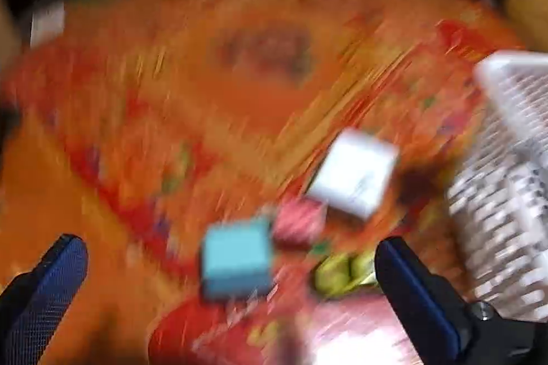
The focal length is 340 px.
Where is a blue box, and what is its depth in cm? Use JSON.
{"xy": [236, 252], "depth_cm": 20.5}
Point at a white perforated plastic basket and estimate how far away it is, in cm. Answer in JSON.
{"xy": [501, 187], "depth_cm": 15.8}
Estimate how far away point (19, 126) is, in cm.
34.6
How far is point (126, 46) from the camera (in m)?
0.427
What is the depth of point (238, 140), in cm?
30.9
